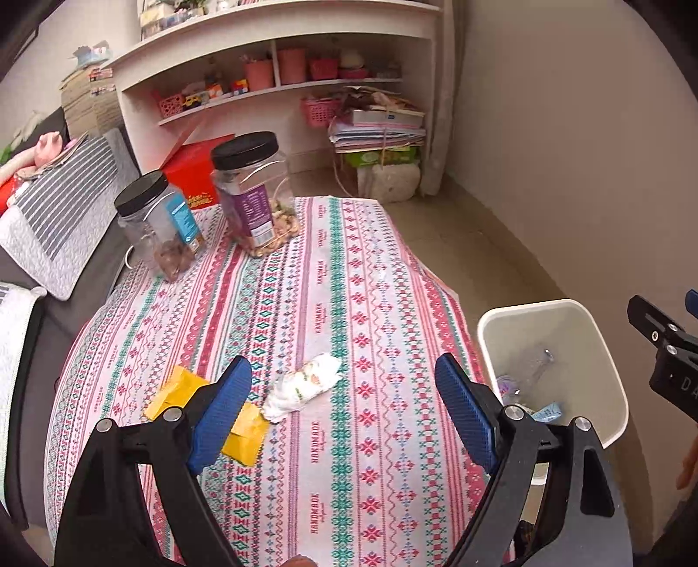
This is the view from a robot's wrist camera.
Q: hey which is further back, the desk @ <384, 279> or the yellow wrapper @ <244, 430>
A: The desk.
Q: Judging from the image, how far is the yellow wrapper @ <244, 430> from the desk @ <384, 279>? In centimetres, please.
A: 24.0 cm.
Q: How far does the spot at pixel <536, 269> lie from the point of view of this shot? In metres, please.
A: 0.611 m.
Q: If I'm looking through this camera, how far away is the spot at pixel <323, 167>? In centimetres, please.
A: 118.8 cm.
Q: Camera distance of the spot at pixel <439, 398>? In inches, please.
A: 9.4 in.
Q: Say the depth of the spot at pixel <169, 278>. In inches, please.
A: 14.4 in.
